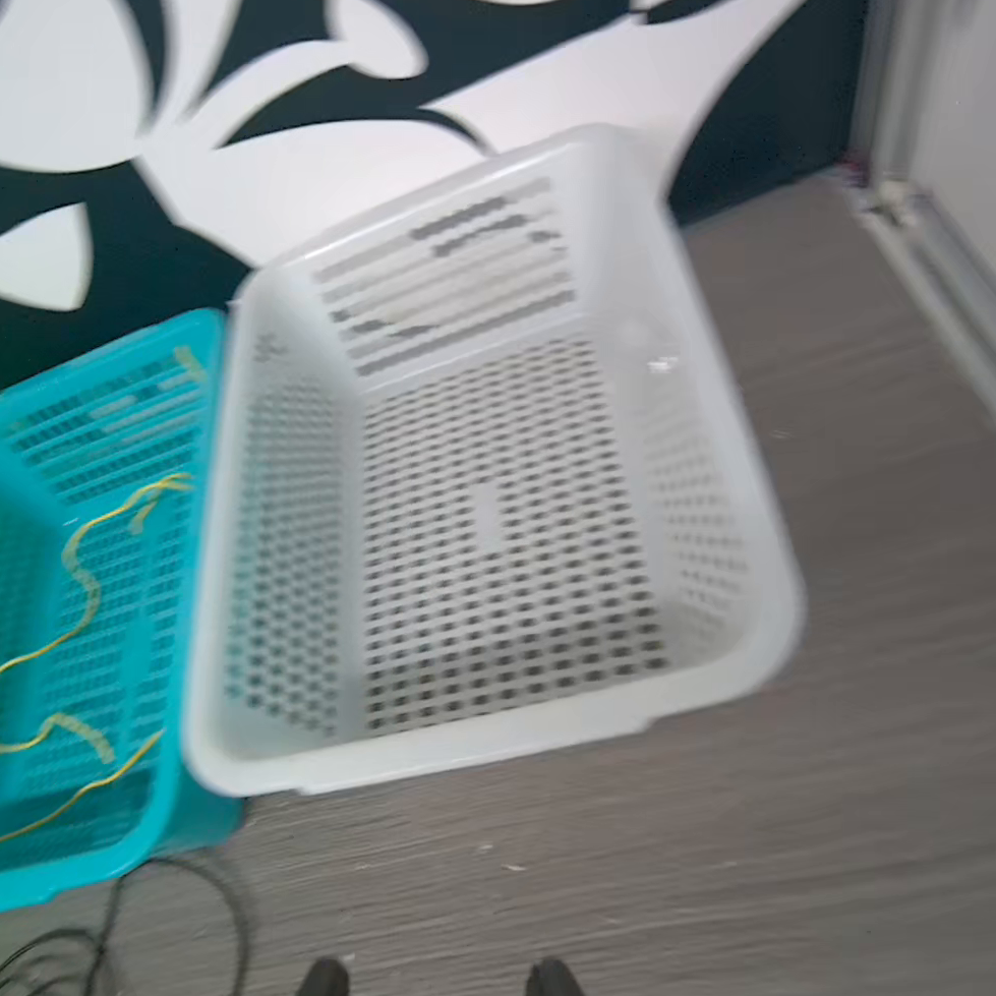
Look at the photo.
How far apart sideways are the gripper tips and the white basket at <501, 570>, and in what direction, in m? Roughly 0.028 meters to the right.
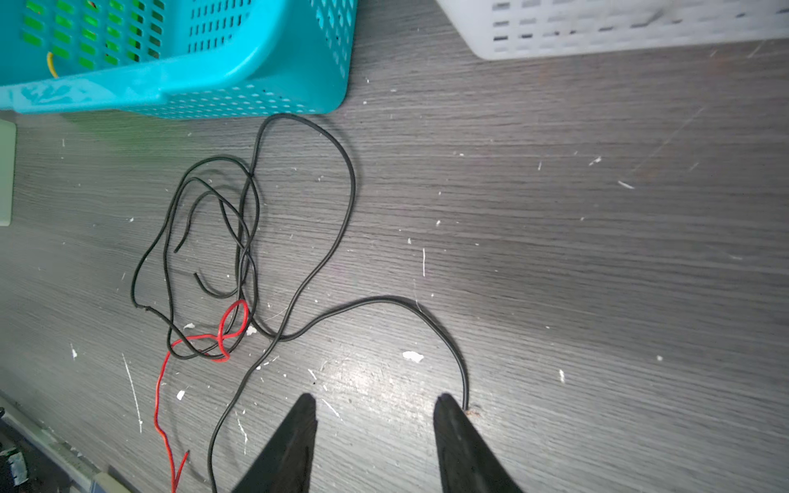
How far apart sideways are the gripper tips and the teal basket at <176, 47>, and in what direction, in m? Roughly 0.191 meters to the left.
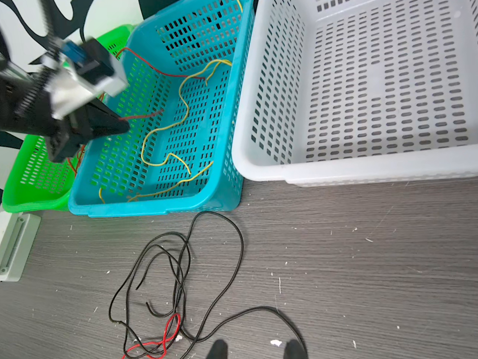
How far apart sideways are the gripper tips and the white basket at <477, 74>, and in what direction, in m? Roughly 0.225 meters to the right.
